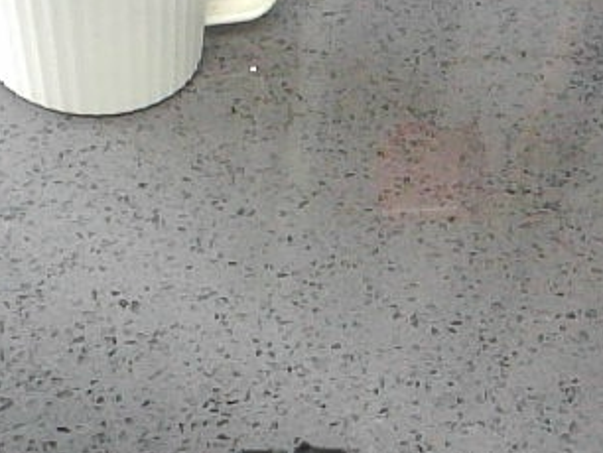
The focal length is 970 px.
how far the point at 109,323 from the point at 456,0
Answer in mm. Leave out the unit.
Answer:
212
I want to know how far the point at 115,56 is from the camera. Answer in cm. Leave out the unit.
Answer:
31.2
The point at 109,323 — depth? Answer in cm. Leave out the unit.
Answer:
27.2
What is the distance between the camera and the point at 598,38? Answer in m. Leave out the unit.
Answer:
0.396
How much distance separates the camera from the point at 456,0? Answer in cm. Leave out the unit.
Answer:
40.2
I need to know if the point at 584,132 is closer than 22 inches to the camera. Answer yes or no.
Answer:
Yes
